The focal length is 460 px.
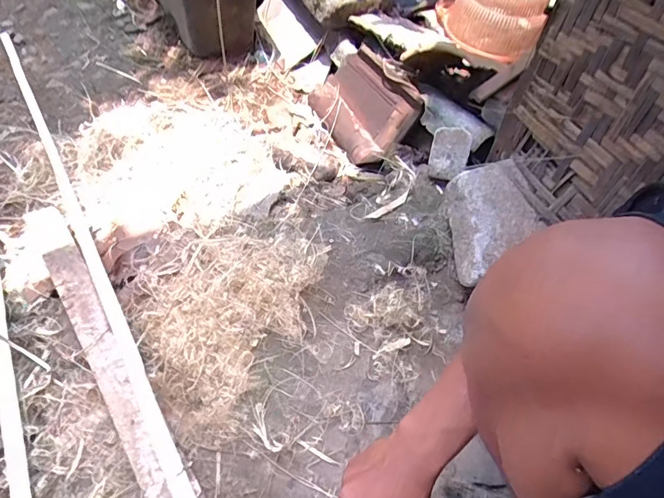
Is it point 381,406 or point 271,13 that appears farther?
point 271,13

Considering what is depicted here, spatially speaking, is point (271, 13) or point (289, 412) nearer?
point (289, 412)

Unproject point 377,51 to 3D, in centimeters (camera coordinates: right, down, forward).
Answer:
(10.2, -44.5, 103.4)

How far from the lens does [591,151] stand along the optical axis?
2.275 feet

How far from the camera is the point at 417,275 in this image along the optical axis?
78.9cm

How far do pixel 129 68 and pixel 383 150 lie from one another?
67.8cm

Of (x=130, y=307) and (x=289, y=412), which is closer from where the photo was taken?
(x=289, y=412)

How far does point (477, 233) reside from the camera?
757 mm

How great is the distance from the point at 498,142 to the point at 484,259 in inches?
10.61

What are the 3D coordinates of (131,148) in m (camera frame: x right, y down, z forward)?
(-0.431, -0.216, 0.987)

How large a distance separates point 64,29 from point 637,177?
4.452ft

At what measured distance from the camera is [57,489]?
59.2cm

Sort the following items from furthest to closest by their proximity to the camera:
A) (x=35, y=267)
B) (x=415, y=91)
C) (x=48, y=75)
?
1. (x=48, y=75)
2. (x=415, y=91)
3. (x=35, y=267)

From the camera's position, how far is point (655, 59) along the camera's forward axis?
22.32 inches

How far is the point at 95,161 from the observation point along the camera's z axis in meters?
0.963

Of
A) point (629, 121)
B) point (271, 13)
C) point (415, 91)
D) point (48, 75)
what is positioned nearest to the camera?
point (629, 121)

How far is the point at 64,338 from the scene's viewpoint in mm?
715

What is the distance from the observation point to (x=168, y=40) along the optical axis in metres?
1.204

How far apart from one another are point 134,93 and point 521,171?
2.898 ft

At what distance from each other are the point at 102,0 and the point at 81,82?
33.3cm

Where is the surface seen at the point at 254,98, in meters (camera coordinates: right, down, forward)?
(-0.192, -0.374, 1.134)

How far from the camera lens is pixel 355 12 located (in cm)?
106.9

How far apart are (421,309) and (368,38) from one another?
2.156ft
